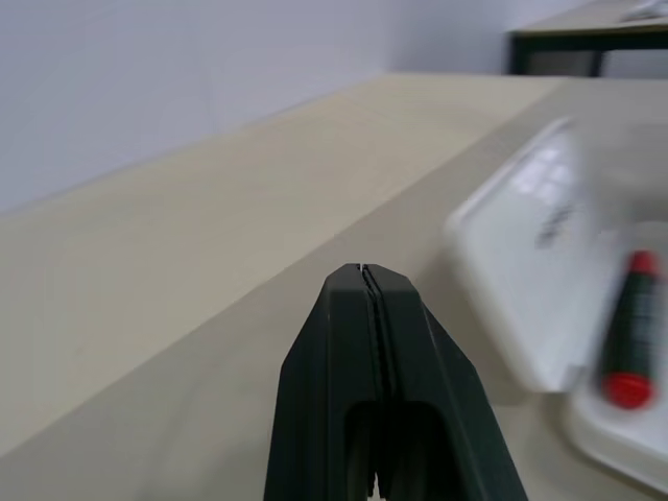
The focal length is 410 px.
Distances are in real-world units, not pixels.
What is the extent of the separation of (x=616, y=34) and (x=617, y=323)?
3.275 feet

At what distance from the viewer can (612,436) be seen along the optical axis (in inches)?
6.20

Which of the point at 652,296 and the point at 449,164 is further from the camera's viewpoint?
the point at 449,164

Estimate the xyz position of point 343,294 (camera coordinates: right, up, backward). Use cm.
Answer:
(0.2, -0.7, -7.4)

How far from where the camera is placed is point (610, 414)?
0.165 metres

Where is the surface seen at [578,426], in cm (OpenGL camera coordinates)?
(10.1, -7.1, -16.6)

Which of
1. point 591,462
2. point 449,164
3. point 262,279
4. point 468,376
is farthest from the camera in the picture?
point 449,164

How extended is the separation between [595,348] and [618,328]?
1.6 centimetres

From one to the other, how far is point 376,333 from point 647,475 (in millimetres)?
153

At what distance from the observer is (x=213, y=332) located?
0.261 metres

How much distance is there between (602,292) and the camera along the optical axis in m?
0.226

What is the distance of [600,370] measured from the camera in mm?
185

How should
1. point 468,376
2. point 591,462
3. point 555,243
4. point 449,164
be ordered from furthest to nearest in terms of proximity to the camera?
point 449,164 > point 555,243 > point 591,462 > point 468,376

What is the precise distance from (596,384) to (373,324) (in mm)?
161

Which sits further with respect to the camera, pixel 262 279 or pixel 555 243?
pixel 262 279

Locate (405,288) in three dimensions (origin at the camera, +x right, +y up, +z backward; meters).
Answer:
(0.013, -0.006, -0.076)

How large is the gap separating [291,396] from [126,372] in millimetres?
216

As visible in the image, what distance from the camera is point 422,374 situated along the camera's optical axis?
6.1 cm

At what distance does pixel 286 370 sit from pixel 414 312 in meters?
0.024

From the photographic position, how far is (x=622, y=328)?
196mm

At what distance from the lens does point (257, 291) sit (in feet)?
0.967

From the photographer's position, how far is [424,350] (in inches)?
2.53

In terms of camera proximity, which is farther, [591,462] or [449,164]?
[449,164]
